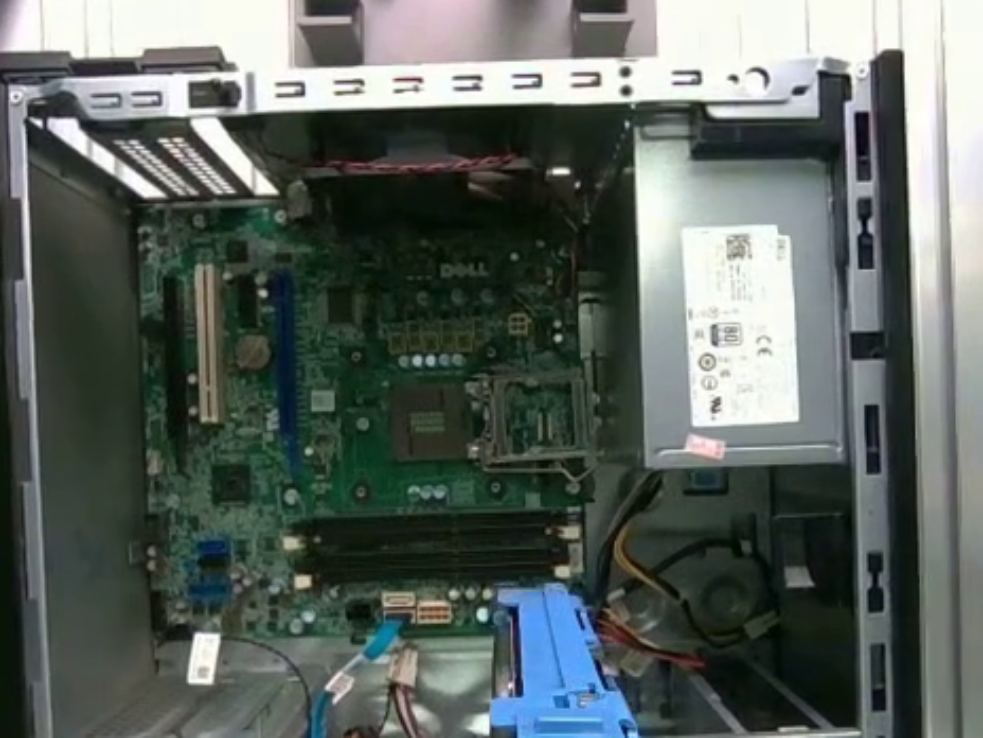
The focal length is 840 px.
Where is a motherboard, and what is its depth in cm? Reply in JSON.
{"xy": [369, 406], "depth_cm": 46.6}
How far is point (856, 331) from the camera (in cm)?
31.9
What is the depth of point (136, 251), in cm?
46.6
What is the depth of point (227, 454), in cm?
46.5
